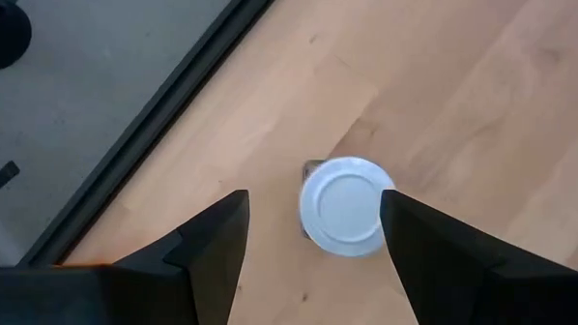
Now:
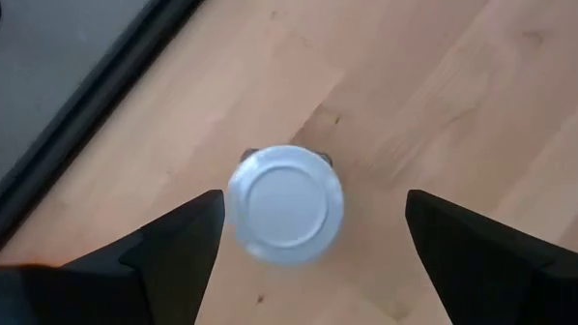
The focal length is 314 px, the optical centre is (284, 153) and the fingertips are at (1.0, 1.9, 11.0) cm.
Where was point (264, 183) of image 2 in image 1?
[333, 188]
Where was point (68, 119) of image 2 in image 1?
[135, 133]
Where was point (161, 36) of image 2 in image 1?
[215, 61]
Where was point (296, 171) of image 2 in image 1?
[359, 178]
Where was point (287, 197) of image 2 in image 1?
[352, 200]
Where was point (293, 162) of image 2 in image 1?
[356, 170]
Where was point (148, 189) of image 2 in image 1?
[201, 195]
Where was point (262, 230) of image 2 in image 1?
[331, 227]
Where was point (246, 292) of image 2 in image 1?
[292, 290]
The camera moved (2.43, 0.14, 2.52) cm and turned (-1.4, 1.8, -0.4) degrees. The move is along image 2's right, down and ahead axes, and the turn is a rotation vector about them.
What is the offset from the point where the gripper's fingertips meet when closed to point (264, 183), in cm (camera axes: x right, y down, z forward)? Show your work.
In image 1: (333, 188)
Lens distortion: small
Corrected for the turn = (333, 188) rotated by (1.4, -1.8, 0.4) degrees = (323, 180)
Parallax in x = 323 - 264 = 59 px
Pixels from centre = 323 - 284 = 39 px
Depth = (focal length * move right - pixels from centre * move ahead) / parallax = (314 * 2.43 - 39 * 2.52) / 59 = (763.02 - 98.28) / 59 = 664.74 / 59 = 11.3 cm
Right of the camera = (x - centre x) * depth / focal length = (264 - 284) * 11.3 / 314 = -0.7 cm
Down from the camera = (y - centre y) * depth / focal length = (183 - 153) * 11.3 / 314 = 1.1 cm
From the fingertips = (right, down, depth) - fingertips = (-0.7, 1.1, 11.3) - (1.0, 1.9, 11.0) = (-1.7, -0.8, 0.3) cm
Between the fingers? maybe
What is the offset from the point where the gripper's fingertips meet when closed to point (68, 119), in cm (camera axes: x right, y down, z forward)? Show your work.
In image 1: (135, 133)
Lens distortion: small
Corrected for the turn = (135, 133) rotated by (1.4, -1.8, 0.4) degrees = (123, 124)
Parallax in x = 123 - 68 = 55 px
Pixels from centre = 123 - 284 = -161 px
Depth = (focal length * move right - pixels from centre * move ahead) / parallax = (314 * 2.43 - (-161) * 2.52) / 55 = (763.02 - (-405.72)) / 55 = 1168.74 / 55 = 21.2 cm
Right of the camera ≈ -14.8 cm
Down from the camera ≈ -2.4 cm
From the fingertips = (right, down, depth) - fingertips = (-14.8, -2.4, 21.2) - (1.0, 1.9, 11.0) = (-15.8, -4.3, 10.2) cm
Between the fingers? no
